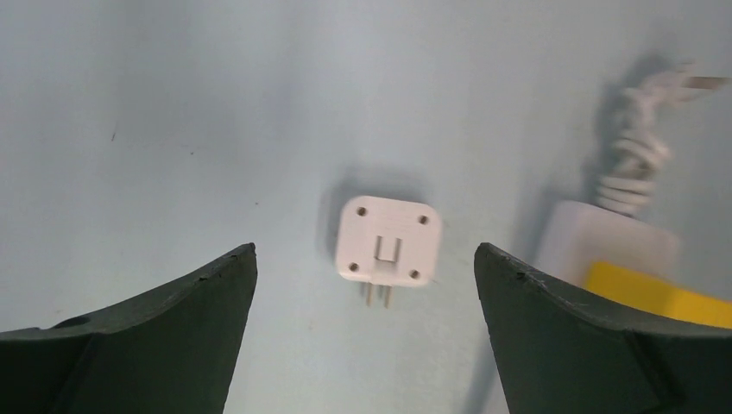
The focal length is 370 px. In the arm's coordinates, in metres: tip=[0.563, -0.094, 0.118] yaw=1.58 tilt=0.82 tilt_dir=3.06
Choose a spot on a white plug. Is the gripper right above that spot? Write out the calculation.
White plug: at (389, 233)
Spot straight below the gripper: (352, 230)
Offset right in the picture: about 0.023 m
Offset up in the picture: about -0.002 m
Picture right, in the arm's axes = (cos(yaw), sin(yaw)) = (cos(1.58), sin(1.58)) = (-0.009, 1.000)
Picture up, in the arm's axes = (-sin(yaw), cos(yaw)) = (-1.000, -0.009)
Move = offset right * picture right + offset up * picture up = 0.023 * (-0.009, 1.000) + (-0.002) * (-1.000, -0.009) = (0.002, 0.023) m
New position = tip + move = (0.563, -0.094) + (0.002, 0.023) = (0.565, -0.071) m
Length of the move = sqrt(0.002^2 + 0.023^2) = 0.023 m
Lined up (within 0.02 m)? 0.023 >= 0.02, so no
